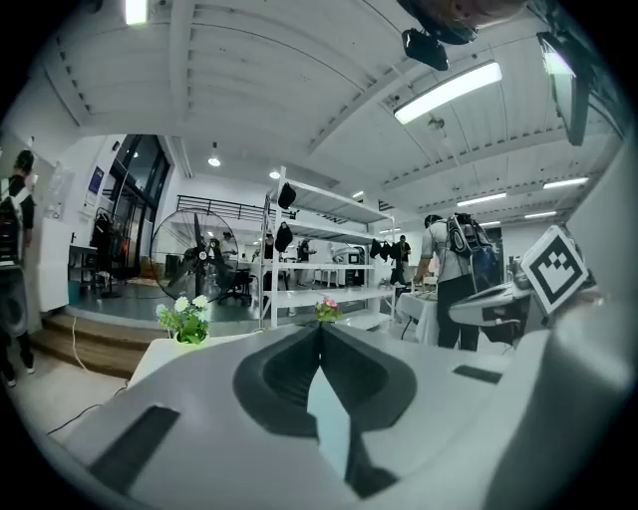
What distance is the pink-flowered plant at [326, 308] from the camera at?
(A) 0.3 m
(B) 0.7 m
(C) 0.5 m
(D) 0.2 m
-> (C) 0.5 m
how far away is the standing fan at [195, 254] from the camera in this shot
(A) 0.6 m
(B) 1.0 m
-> (B) 1.0 m
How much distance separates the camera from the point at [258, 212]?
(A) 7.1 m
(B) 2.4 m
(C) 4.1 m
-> (A) 7.1 m
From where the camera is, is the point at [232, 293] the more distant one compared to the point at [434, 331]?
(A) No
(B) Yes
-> (B) Yes
